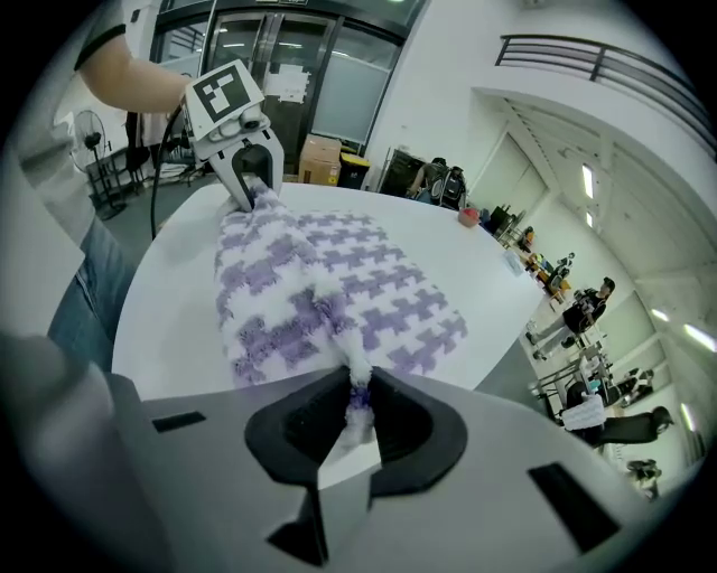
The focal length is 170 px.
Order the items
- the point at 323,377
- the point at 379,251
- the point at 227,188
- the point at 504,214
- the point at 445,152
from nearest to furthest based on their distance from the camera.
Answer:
1. the point at 323,377
2. the point at 227,188
3. the point at 379,251
4. the point at 445,152
5. the point at 504,214

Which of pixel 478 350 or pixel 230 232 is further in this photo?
pixel 478 350

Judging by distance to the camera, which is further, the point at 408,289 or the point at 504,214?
the point at 504,214

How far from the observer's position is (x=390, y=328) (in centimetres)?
19.9

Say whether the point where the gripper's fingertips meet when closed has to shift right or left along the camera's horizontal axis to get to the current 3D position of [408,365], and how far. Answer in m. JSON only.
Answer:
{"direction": "right", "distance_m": 0.058}

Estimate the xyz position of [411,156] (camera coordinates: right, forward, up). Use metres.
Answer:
(0.645, 1.847, 1.669)

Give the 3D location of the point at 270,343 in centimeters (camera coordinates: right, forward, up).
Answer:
(-7.2, 12.0, -4.7)

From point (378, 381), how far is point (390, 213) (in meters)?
0.45

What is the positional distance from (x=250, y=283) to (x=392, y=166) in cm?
270.5

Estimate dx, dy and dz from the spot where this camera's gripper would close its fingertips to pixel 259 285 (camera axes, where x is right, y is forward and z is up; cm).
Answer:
(-8.5, 3.2, 5.1)

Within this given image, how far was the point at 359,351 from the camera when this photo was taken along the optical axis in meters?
0.11

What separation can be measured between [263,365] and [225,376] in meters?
0.05

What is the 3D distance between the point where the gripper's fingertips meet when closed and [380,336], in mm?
86

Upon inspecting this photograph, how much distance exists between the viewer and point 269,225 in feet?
0.59

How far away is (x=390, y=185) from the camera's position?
7.567ft

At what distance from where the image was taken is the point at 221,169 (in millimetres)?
152

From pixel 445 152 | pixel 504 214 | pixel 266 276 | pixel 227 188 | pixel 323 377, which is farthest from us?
pixel 504 214

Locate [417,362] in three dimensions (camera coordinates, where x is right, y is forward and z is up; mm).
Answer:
(64, 180, -90)

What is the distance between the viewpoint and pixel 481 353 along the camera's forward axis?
0.723ft

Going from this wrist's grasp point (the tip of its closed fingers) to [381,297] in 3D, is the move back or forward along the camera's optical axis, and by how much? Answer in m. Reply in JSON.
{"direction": "forward", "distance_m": 0.121}

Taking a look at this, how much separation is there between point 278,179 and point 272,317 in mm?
210

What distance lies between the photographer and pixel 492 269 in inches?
17.79

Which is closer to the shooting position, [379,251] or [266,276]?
[266,276]

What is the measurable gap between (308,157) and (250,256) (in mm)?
2415

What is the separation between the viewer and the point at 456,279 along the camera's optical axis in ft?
1.08

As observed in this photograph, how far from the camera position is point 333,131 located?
2.17 m

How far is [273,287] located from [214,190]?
41.1 centimetres
